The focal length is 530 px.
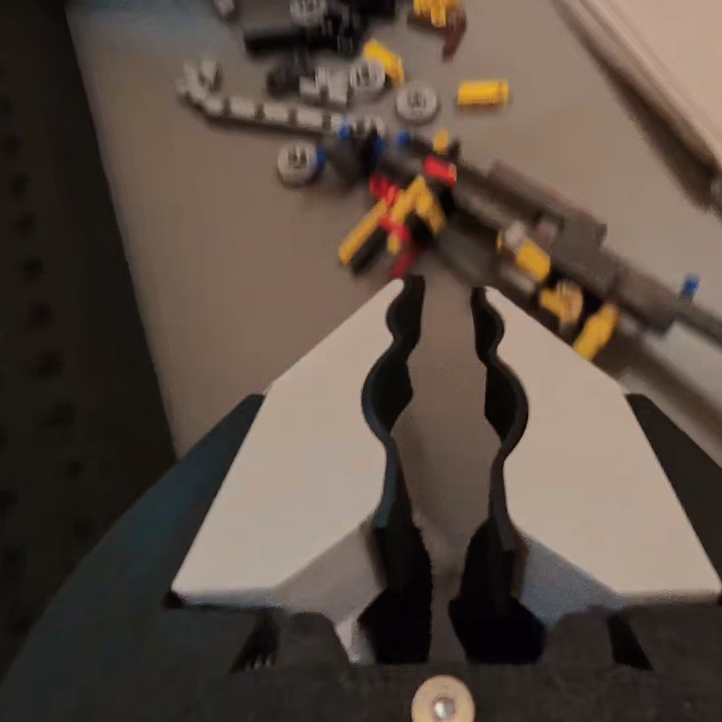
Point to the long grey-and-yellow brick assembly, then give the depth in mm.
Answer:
(539, 256), 189 mm

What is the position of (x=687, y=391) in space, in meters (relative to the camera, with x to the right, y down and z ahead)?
(0.127, 0.012, 0.184)

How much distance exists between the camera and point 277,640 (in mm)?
66

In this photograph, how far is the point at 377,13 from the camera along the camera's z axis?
260 millimetres

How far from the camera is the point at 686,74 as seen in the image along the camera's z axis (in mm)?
208

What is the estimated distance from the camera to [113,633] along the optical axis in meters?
0.067

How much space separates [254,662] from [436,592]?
0.136m

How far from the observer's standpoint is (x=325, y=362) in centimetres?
10.6

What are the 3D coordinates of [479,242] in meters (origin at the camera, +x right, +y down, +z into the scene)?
(0.050, -0.048, 0.207)

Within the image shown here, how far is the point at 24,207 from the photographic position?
0.795ft

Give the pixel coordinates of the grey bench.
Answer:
(246, 296)

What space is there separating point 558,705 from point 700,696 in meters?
0.014

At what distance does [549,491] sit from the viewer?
0.073 metres

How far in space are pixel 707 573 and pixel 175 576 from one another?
6.6cm

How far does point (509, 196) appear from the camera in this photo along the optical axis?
202 mm
